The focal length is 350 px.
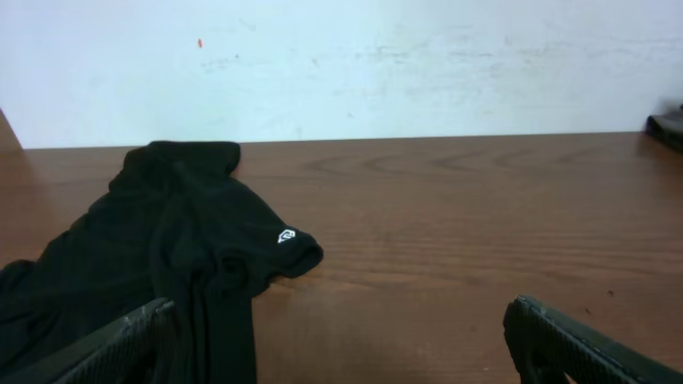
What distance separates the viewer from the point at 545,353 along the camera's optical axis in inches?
3.07

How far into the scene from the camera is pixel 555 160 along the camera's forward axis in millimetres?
541

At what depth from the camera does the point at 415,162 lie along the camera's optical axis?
0.542 meters

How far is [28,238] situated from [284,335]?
33.8 centimetres

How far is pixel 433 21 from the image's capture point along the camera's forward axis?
53.1cm

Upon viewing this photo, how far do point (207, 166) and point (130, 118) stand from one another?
0.661 ft

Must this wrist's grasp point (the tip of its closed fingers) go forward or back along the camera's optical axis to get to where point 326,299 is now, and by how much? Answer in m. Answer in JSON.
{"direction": "forward", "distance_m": 0.218}

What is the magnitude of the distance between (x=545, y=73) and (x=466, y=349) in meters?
0.509

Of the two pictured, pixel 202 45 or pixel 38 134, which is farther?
pixel 38 134

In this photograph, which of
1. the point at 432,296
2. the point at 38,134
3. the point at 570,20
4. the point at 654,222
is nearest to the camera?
the point at 432,296

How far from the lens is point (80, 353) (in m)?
0.062

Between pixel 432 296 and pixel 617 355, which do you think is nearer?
pixel 617 355

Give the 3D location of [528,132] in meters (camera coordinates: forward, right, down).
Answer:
(0.631, 0.338, -0.110)

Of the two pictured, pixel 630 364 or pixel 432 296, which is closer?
pixel 630 364

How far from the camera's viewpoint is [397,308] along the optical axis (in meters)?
0.303

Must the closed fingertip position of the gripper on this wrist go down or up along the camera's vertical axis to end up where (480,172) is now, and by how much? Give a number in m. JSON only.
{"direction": "up", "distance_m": 0.064}

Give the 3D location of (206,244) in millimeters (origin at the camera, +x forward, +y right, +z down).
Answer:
(336, -134, 50)

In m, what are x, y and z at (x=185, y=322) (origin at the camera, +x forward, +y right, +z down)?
(0.262, -0.121, 0.099)

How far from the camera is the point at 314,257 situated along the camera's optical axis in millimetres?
348

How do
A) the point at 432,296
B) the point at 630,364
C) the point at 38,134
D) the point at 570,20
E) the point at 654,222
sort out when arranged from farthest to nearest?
the point at 38,134, the point at 570,20, the point at 654,222, the point at 432,296, the point at 630,364

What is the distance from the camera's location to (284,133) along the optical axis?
61.4 centimetres

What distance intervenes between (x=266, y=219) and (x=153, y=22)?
0.371 m

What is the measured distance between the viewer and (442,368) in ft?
0.838

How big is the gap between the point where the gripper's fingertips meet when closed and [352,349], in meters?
0.196

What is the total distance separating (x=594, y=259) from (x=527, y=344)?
340 mm

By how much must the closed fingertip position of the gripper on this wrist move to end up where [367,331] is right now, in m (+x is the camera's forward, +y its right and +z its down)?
(0.188, 0.020, 0.080)

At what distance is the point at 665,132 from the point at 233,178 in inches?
27.62
